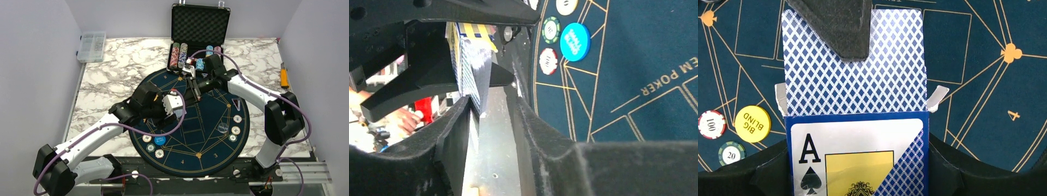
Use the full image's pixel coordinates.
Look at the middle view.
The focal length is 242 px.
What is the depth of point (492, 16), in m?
0.15
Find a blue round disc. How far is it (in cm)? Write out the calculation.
Position in the image: (575, 42)
Edges: (575, 22), (575, 61)
Size in the image = 61 - 22 = 39 px
True size: about 5.0 cm
Distance = focal length * true size / size in the image = 242 * 5.0 / 39 = 31.0 cm
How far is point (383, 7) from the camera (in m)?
0.12
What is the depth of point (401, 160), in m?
0.06
